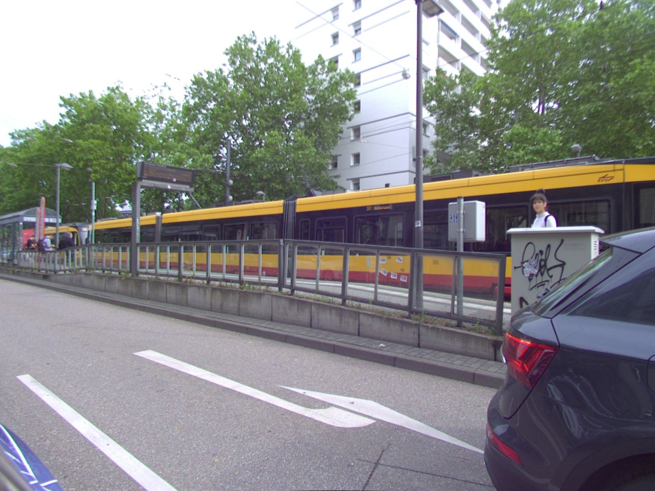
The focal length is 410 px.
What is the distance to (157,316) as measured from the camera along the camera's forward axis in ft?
29.6

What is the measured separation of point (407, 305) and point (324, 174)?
1639 inches

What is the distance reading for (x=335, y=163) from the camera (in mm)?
46060

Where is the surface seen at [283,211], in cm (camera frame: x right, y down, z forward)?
(-172, -131, 1611)

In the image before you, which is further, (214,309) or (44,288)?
(44,288)

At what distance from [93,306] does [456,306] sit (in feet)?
30.3

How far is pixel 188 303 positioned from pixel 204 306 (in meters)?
0.75

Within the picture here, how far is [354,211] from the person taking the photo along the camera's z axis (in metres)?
13.6

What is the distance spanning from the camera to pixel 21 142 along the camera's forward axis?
165 feet

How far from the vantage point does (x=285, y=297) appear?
699cm

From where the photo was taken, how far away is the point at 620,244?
2053 millimetres

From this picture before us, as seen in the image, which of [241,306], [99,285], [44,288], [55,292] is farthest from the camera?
[44,288]

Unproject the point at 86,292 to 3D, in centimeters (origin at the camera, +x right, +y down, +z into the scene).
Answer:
(-749, 143, 1297)

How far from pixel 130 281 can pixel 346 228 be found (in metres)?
8.54

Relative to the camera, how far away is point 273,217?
16.3 m

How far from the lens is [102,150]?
39994 millimetres

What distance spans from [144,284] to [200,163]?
2597 cm

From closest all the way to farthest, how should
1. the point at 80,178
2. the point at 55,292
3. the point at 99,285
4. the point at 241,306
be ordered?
the point at 241,306 → the point at 99,285 → the point at 55,292 → the point at 80,178

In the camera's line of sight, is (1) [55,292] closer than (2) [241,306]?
No

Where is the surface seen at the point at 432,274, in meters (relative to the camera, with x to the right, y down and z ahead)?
(3.00, 0.82, 11.62)

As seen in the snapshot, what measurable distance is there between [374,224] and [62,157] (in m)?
41.3

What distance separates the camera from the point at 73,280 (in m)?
14.7

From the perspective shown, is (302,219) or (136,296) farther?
(302,219)
